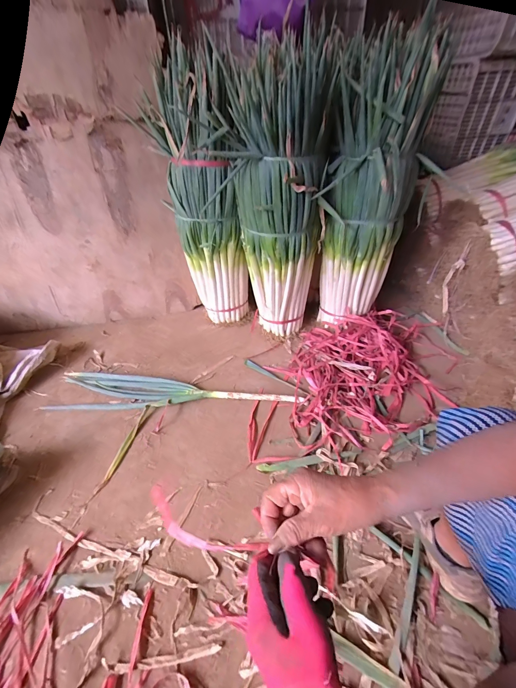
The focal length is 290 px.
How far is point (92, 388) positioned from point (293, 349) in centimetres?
76.7

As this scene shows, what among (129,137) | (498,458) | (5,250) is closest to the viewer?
(498,458)

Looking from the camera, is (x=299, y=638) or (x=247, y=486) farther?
(x=247, y=486)

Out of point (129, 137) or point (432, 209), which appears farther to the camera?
point (432, 209)

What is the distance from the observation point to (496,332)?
0.867 meters

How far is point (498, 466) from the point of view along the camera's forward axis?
286 mm

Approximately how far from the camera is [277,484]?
31.7 cm

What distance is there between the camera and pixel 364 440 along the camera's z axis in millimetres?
853

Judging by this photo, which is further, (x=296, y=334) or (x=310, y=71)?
(x=296, y=334)

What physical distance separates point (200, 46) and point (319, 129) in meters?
0.431

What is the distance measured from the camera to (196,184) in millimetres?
1001

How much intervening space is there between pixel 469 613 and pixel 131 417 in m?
0.948

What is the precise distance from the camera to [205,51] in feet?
2.798

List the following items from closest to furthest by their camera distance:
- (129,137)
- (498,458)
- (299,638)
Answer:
1. (299,638)
2. (498,458)
3. (129,137)

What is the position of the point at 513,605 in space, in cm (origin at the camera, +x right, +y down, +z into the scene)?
(32.8, 33.6, 37.5)

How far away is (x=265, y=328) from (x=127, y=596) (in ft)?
3.031

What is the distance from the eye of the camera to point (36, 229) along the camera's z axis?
118.2 centimetres

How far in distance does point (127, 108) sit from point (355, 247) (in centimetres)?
93.3

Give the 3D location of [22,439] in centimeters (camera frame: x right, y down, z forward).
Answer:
(-73.3, 29.8, 90.8)

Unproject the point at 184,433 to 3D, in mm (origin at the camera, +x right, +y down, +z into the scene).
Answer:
(-226, 275, 897)

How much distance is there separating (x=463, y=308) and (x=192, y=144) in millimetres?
1108

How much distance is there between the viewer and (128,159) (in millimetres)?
1130

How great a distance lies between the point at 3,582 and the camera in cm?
62.4
